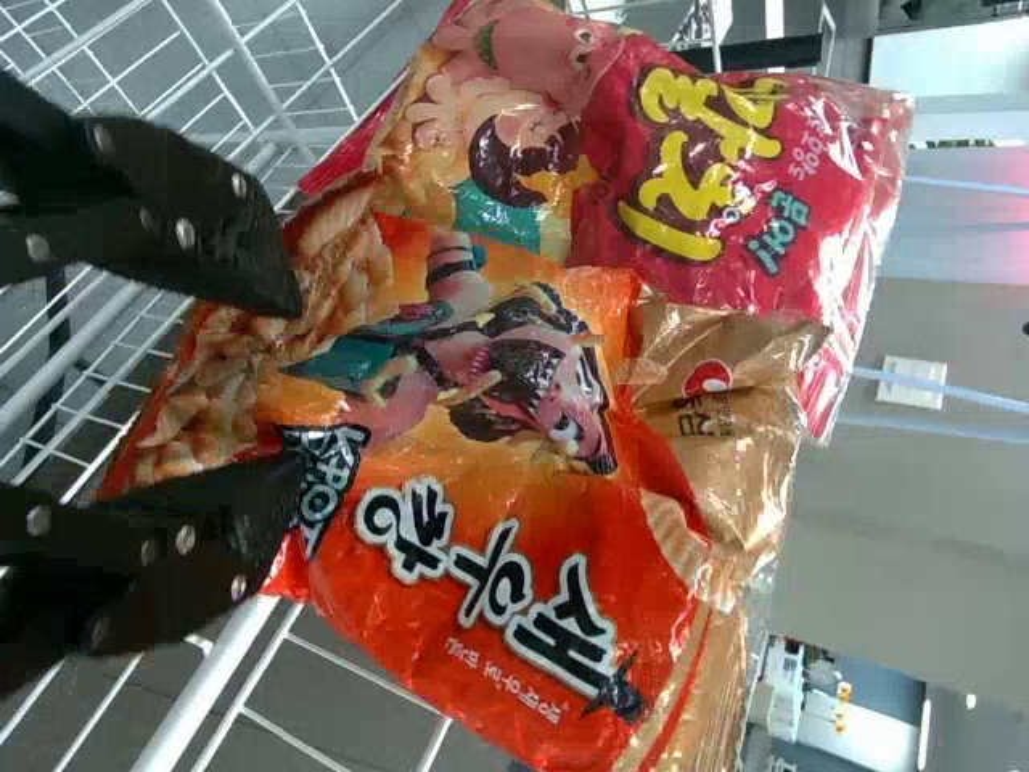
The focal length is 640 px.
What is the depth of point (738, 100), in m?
0.23
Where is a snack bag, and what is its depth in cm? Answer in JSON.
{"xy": [549, 451], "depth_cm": 17.7}
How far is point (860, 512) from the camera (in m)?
1.19
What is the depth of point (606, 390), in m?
0.19
